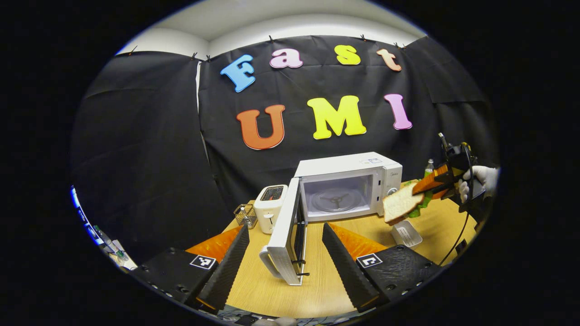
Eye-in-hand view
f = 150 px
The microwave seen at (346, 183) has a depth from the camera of sixty-six centimetres.
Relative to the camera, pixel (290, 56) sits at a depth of seventy-two centimetres.
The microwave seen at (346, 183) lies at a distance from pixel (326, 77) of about seventy-five centimetres.
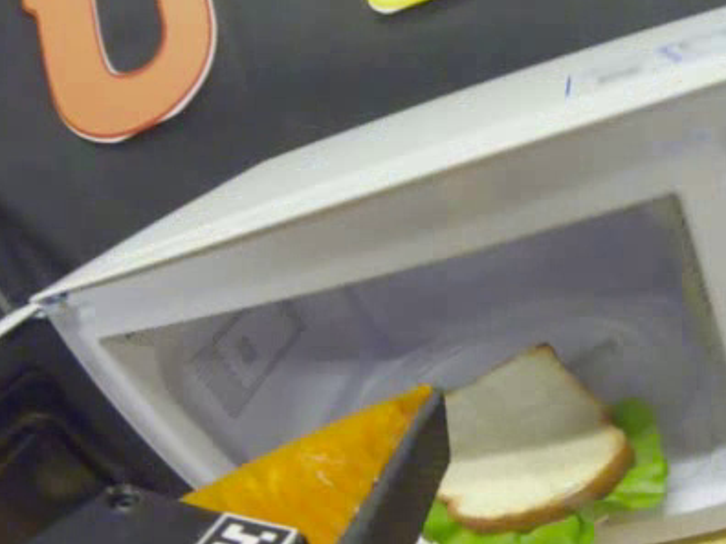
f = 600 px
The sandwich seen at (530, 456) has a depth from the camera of twenty-eight centimetres.
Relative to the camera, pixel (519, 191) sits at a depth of seventeen centimetres.
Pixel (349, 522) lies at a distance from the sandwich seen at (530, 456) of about twenty-one centimetres.
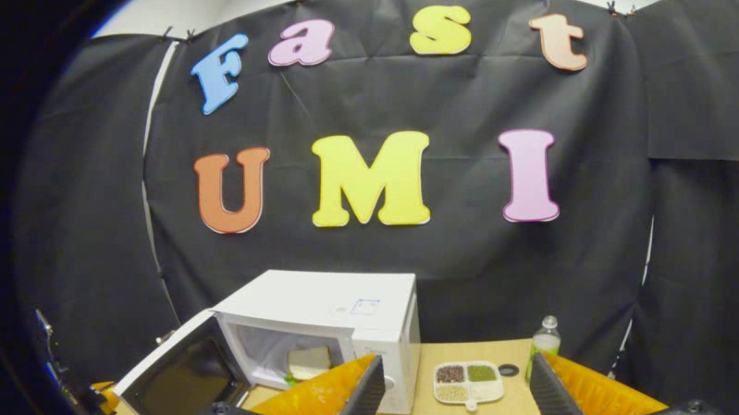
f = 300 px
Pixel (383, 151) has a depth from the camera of eighty-nine centimetres.
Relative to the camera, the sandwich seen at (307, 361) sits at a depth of sixty centimetres.
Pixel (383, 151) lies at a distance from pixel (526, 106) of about forty-seven centimetres.
